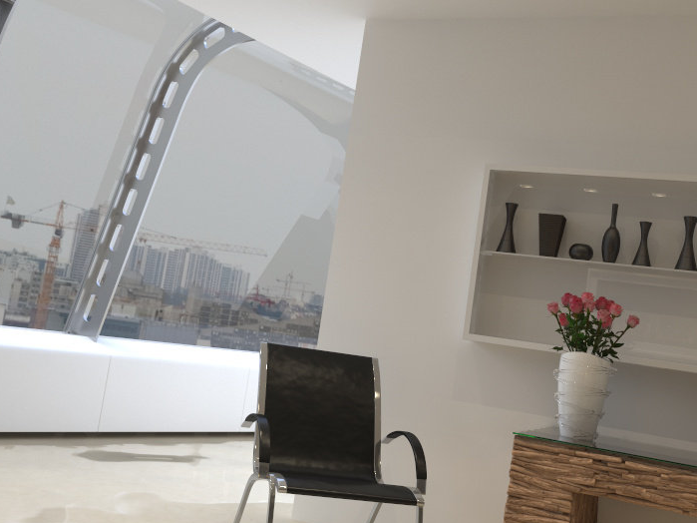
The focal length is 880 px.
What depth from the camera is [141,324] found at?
7544 millimetres

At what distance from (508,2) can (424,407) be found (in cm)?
220

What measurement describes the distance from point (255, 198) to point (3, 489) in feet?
12.8

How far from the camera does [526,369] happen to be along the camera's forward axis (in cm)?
456

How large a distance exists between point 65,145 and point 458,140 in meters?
3.09

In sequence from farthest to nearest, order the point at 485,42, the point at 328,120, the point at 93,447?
the point at 328,120 → the point at 93,447 → the point at 485,42

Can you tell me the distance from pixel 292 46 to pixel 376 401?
2.64 metres

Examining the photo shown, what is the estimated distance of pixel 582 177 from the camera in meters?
4.39

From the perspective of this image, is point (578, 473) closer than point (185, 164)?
Yes

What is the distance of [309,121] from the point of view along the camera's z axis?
807 cm

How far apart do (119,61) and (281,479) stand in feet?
13.0

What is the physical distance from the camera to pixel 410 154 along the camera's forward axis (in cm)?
497

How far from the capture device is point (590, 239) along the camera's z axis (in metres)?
4.34

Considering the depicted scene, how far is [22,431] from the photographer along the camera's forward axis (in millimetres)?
6179

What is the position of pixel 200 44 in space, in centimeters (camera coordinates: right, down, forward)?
(-112, -164, 663)

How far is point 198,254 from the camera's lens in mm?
7738

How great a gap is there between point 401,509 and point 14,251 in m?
3.47

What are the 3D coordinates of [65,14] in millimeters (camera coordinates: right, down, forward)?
(-1938, -1688, 5979)

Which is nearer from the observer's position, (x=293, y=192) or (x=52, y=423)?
(x=52, y=423)

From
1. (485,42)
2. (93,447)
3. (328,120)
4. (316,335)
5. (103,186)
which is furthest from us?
(316,335)

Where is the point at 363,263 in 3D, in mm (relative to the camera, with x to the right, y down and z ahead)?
(85, 13, 5003)

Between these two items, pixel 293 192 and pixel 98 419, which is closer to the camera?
pixel 98 419

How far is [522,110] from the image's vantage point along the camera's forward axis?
4.74 meters
